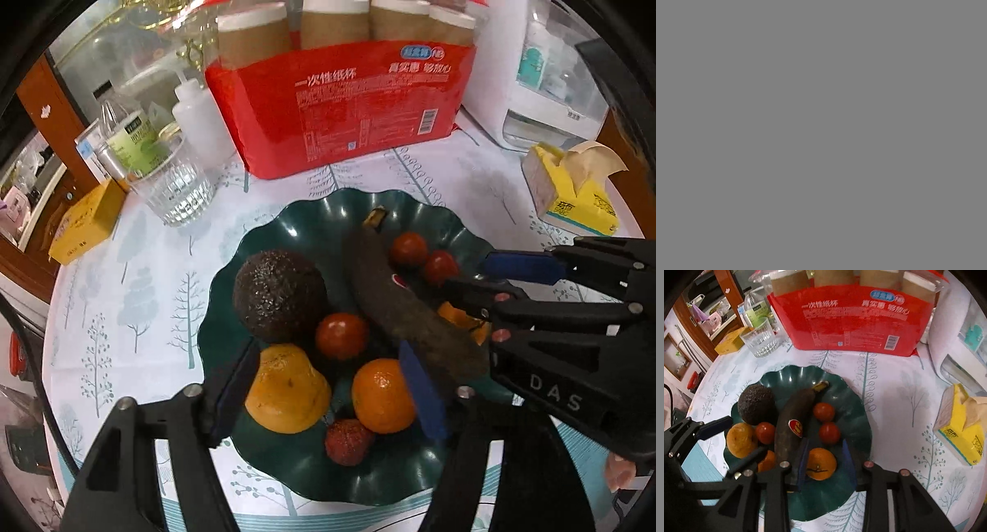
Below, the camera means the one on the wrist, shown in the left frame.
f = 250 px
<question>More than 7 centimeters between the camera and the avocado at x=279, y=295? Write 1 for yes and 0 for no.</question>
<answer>1</answer>
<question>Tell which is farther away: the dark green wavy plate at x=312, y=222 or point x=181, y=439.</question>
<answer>The dark green wavy plate at x=312, y=222.</answer>
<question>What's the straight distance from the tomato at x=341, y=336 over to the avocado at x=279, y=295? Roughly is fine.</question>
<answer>About 4 centimeters.</answer>
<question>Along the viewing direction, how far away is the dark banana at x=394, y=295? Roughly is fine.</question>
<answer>About 14 centimeters.</answer>
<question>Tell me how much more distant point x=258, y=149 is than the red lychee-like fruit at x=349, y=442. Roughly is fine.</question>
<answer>About 10 centimeters.</answer>
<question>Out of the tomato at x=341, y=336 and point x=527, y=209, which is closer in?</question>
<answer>The tomato at x=341, y=336.</answer>
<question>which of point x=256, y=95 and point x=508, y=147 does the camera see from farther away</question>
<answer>Point x=508, y=147.</answer>
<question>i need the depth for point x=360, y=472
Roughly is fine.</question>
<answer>About 13 centimeters.</answer>
